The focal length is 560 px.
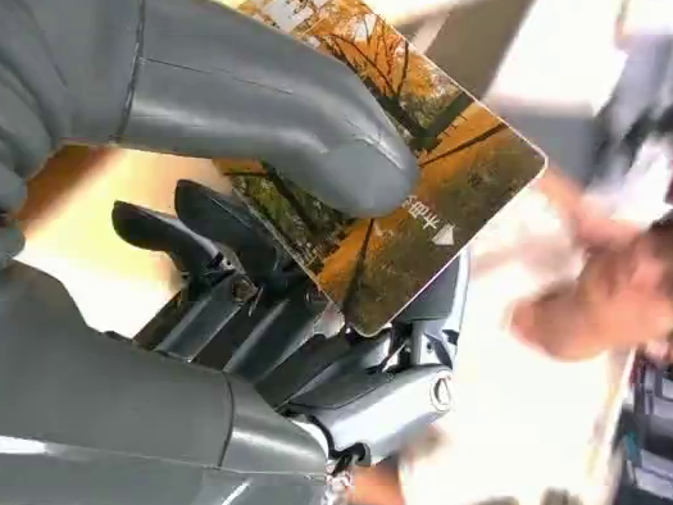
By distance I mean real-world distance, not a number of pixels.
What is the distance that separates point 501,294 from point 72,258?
0.64m

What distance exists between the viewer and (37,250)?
17.14 inches

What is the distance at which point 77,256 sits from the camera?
18.13 inches

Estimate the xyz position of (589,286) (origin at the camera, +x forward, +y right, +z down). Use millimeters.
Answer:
(758, 363, 49)

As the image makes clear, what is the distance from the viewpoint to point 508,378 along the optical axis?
2.861ft

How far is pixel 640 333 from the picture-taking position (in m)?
0.72

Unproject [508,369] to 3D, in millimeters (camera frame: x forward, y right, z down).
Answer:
(872, 280, 191)

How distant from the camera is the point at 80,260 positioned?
464 millimetres

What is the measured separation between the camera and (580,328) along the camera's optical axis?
30.51 inches

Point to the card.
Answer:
[463,181]

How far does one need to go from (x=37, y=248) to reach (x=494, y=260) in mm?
663

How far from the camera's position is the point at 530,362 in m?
0.86

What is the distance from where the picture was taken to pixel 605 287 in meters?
0.73
